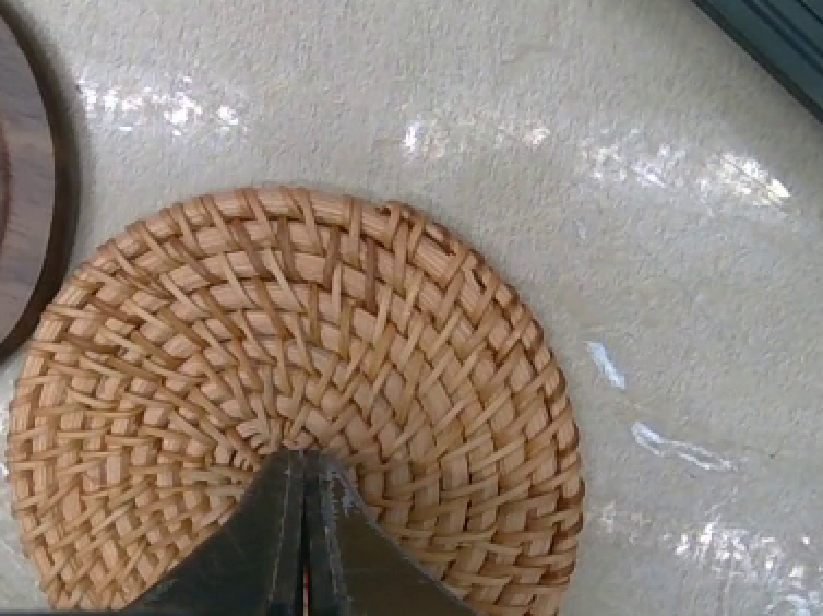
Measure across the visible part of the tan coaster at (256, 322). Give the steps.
Real span ~ 10.0 cm
Opposite edges: (17, 388), (573, 420)
Apparent span = sqrt((573 - 17)**2 + (420 - 388)**2) = 557 px
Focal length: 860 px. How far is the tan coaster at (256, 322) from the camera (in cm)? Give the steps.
Distance from the camera = focal length * real span / apparent span = 860 * 10.0 / 557 = 15.4 cm
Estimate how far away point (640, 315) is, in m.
0.143
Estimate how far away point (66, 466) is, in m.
0.161
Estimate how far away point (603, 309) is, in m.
0.144
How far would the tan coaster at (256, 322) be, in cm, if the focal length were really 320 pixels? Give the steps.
Distance from the camera = focal length * real span / apparent span = 320 * 10.0 / 557 = 5.7 cm
